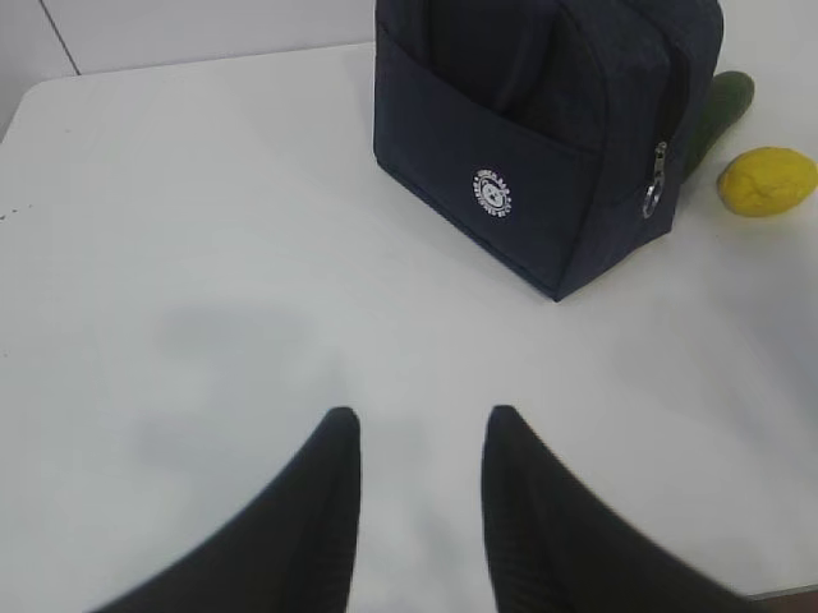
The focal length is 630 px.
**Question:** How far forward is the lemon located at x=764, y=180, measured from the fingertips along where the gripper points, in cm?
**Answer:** About 35.5 cm.

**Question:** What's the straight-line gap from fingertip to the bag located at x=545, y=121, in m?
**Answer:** About 0.286 m.

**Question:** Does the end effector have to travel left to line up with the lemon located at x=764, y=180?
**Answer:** No.

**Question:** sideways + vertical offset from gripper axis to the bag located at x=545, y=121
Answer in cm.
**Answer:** Right 7.5 cm and up 3.1 cm.

